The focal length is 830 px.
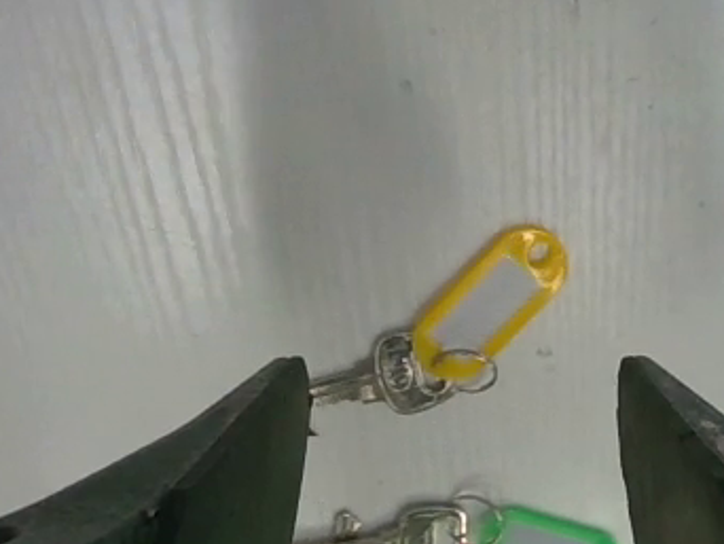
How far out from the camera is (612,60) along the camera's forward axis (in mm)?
192

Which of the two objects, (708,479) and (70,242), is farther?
(70,242)

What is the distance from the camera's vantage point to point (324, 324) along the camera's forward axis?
21.6 centimetres

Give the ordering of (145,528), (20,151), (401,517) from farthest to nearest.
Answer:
(401,517) → (20,151) → (145,528)

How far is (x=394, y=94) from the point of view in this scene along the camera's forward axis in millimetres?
194

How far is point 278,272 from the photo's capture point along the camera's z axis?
8.25 inches

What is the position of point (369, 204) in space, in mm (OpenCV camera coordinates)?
(2, -17, 204)

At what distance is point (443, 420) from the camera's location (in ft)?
0.750

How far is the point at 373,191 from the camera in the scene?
203mm

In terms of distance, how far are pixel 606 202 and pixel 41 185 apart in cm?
13.5

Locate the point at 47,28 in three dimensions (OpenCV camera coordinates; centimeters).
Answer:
(-6.7, -5.2, 18.6)

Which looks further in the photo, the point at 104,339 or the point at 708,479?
the point at 104,339

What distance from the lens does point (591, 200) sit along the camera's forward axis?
0.675 feet

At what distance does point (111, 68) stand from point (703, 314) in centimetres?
16.2

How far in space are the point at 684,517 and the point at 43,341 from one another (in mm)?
166

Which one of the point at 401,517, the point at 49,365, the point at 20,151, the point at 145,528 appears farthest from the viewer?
the point at 401,517

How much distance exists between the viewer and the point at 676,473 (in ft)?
0.323

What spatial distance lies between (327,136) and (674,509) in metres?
0.124

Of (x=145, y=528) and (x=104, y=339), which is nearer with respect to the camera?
(x=145, y=528)

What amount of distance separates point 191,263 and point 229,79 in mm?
46

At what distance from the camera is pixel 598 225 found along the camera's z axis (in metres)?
0.208

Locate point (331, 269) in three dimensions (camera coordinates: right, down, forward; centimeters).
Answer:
(-0.7, -0.1, 21.0)

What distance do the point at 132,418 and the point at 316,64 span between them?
0.103m
